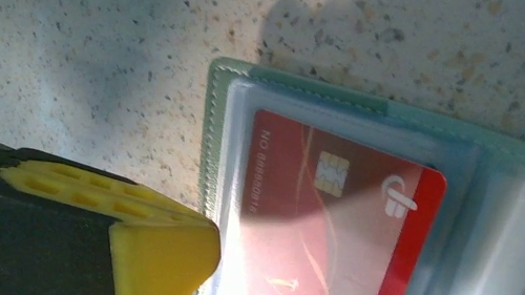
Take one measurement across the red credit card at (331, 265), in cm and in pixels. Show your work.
Physical size ≈ 5.4 cm
Edges: (239, 233), (404, 291)
Apparent size = √((404 - 239)² + (291 - 233)²) = 175 px
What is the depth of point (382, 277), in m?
0.107
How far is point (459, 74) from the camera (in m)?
0.094
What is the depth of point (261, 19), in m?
0.125
